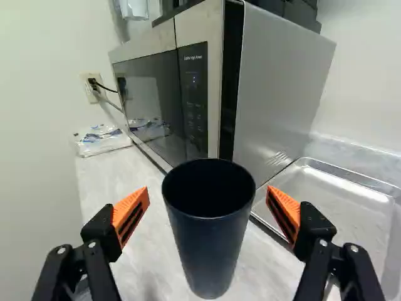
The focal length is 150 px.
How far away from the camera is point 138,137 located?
1.685 feet

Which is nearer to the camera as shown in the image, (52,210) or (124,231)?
(124,231)

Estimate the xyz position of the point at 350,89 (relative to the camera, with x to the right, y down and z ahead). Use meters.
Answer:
(0.379, -0.178, 0.385)

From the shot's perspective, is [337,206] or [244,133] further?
[337,206]

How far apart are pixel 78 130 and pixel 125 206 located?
0.64m

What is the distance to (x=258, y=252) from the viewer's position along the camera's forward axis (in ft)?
0.81

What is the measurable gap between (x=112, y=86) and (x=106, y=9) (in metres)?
0.25

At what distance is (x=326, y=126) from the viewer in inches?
17.73

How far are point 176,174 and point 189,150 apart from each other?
103 millimetres

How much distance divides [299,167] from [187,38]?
44.1 cm

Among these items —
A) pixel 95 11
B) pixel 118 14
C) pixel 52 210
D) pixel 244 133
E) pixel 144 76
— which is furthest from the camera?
pixel 52 210

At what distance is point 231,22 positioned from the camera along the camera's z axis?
141 mm

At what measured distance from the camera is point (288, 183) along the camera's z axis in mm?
394

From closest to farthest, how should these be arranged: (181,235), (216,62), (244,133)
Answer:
(181,235) → (216,62) → (244,133)

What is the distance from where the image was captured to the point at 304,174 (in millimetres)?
433

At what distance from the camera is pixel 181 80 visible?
21.3 centimetres

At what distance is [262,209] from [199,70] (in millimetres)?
282

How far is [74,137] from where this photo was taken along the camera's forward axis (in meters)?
0.53

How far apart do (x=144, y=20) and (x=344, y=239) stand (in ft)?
2.08

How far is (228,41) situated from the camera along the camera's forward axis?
0.480ft

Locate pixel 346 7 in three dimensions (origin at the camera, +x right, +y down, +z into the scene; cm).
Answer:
(33.7, -36.0, 33.5)

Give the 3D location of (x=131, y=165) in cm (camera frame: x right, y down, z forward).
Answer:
(-23.9, 2.7, 47.5)

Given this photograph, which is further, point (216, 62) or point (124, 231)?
point (216, 62)
